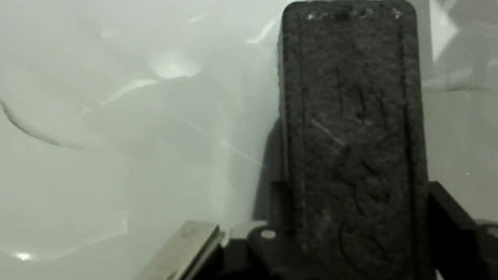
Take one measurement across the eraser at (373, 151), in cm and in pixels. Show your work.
True size ≈ 5.2 cm
Opposite edges: (282, 159), (425, 148)
Apparent size = √((425 − 282)² + (159 − 148)²) = 143 px
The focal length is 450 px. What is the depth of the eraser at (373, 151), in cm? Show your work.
Distance from the camera = focal length × true size / apparent size = 450 × 5.2 / 143 = 16.4 cm
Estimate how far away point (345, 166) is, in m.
0.164
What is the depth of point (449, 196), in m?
0.151
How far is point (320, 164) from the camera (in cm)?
16.3
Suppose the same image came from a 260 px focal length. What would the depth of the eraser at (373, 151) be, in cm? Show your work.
Distance from the camera = focal length × true size / apparent size = 260 × 5.2 / 143 = 9.5 cm
